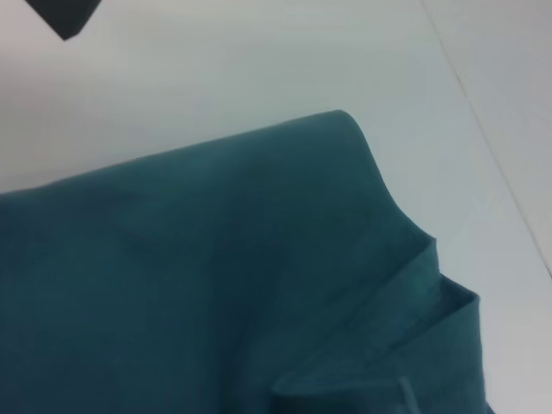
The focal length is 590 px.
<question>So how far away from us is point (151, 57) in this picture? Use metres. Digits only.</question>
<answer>0.285</answer>
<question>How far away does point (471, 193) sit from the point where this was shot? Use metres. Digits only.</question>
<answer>0.360</answer>
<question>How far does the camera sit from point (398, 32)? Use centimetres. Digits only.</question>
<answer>40.8</answer>
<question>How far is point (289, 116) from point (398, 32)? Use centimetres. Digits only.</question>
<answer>14.2</answer>
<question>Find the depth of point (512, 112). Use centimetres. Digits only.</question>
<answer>43.3</answer>
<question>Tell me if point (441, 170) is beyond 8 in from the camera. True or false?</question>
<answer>True</answer>
